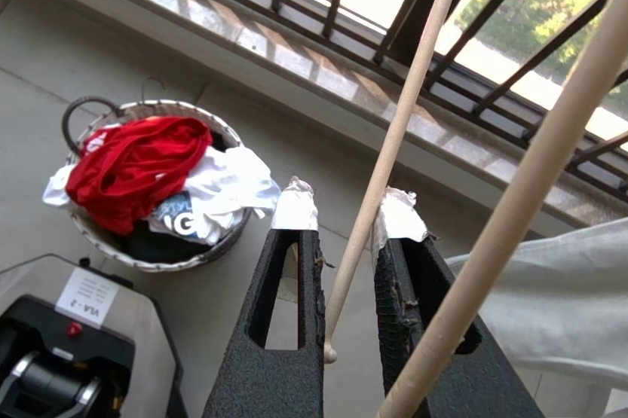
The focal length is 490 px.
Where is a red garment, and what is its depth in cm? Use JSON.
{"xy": [141, 156], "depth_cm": 93.4}
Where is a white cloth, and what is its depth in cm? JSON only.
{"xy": [228, 186], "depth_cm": 98.8}
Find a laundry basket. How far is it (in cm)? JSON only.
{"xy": [135, 111], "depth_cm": 103.5}
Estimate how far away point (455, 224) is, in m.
1.399
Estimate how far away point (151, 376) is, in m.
1.004
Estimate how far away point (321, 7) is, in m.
1.116
